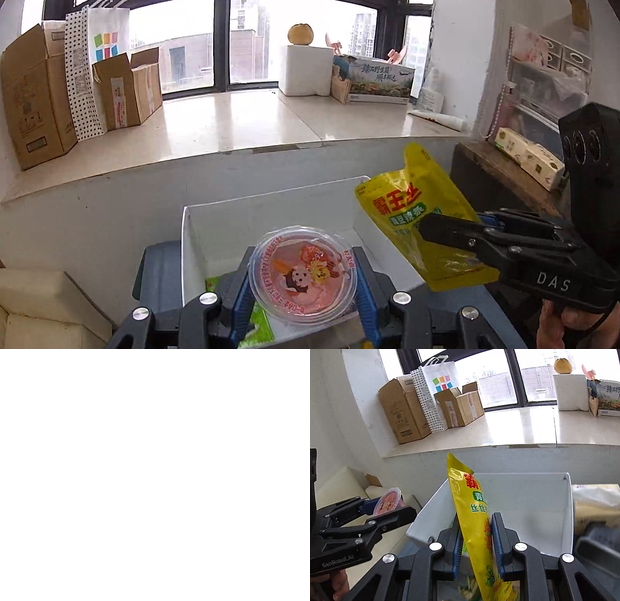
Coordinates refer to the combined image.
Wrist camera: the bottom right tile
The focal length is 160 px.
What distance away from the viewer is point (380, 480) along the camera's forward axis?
41.18 inches

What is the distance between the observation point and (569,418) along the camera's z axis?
1.599ft

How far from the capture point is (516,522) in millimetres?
348

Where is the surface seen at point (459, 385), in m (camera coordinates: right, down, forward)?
(-0.044, -0.581, 0.893)

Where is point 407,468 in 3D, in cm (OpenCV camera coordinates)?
(-29.2, -3.6, 74.9)

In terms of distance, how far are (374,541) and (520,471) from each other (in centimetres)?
43.1

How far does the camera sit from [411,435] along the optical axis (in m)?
0.844

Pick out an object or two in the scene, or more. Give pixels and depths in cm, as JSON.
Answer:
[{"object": "yellow snack pouch", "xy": [477, 529], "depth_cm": 9.7}]

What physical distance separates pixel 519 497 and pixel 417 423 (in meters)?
0.672

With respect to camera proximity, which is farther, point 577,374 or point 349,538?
point 577,374

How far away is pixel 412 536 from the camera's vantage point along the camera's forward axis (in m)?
0.260

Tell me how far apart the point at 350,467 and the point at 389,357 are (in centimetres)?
94.0

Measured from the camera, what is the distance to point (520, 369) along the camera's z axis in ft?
2.319

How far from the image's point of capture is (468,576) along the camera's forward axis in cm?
26.2

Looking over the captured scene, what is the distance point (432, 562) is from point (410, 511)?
0.089 meters

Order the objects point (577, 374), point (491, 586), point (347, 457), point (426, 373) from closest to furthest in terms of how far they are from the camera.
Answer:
point (491, 586)
point (577, 374)
point (426, 373)
point (347, 457)

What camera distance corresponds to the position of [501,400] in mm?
892

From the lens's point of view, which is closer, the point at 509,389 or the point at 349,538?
the point at 349,538
